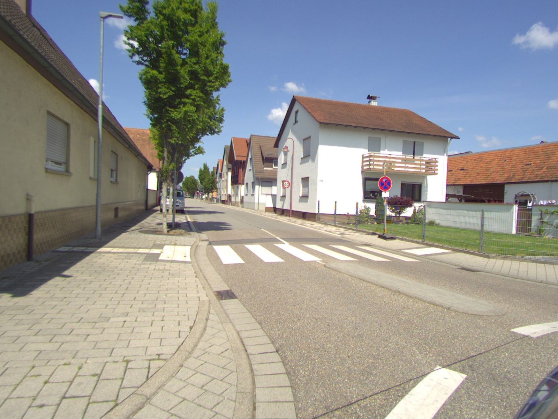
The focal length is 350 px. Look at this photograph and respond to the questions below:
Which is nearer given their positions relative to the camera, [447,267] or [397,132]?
[447,267]

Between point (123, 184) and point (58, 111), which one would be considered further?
point (123, 184)

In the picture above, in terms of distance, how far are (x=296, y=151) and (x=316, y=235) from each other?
13.2 meters

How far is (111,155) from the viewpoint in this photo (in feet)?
49.6

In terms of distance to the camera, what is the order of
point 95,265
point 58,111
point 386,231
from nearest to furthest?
1. point 95,265
2. point 58,111
3. point 386,231

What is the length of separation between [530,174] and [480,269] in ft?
68.3

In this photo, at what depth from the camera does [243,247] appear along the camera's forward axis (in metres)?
10.6

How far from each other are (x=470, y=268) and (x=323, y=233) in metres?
7.93

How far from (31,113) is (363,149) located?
768 inches

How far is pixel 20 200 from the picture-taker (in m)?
6.45

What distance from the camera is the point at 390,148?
2361cm

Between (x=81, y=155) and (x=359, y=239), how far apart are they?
33.7 feet

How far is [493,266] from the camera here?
8748 millimetres

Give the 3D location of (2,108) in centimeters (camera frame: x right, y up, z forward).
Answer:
(-458, 162, 572)

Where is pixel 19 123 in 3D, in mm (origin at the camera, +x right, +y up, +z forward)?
(-4739, 1513, 6283)

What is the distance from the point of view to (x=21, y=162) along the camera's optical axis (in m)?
6.41

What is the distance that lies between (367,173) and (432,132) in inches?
209

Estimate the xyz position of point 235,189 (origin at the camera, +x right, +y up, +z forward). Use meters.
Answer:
(-6.96, 3.04, 55.92)

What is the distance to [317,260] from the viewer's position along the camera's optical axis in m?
8.39

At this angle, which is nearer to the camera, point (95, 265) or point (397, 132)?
point (95, 265)

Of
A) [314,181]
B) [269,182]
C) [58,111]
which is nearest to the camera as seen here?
[58,111]

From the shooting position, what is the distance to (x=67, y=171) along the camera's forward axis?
28.9 feet

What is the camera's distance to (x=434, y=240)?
12846 mm
